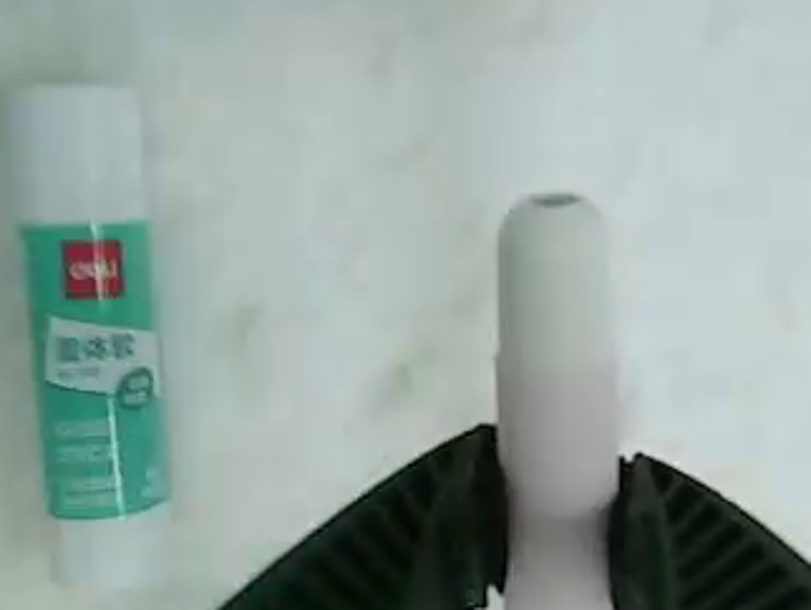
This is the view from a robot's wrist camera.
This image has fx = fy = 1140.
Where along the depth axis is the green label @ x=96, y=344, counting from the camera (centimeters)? That's 19.1cm.
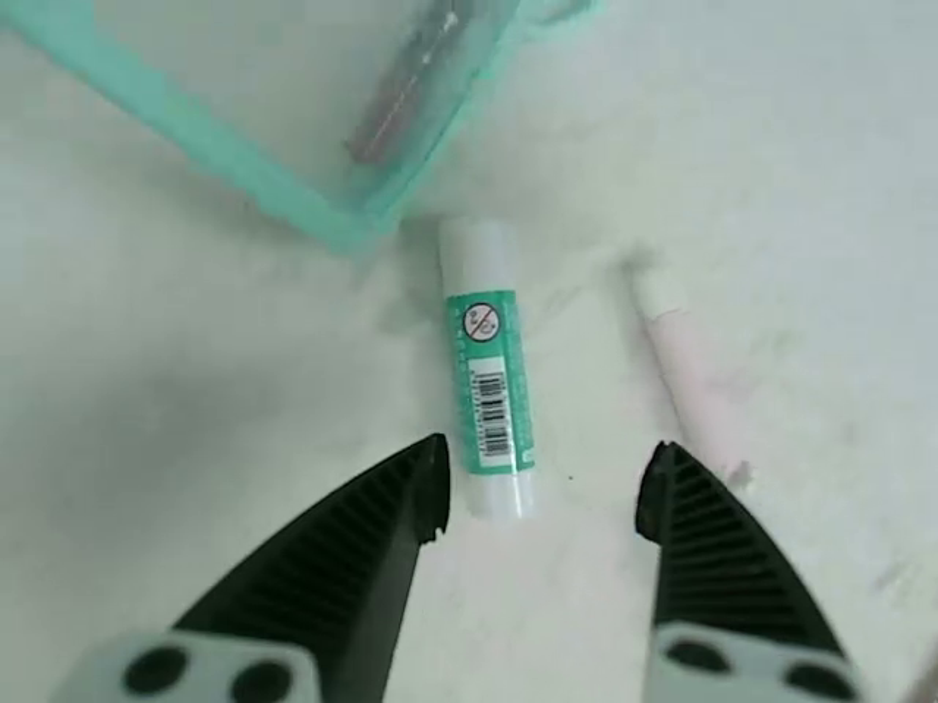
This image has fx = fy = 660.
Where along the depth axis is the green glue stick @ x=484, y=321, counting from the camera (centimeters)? That's 18.3cm.
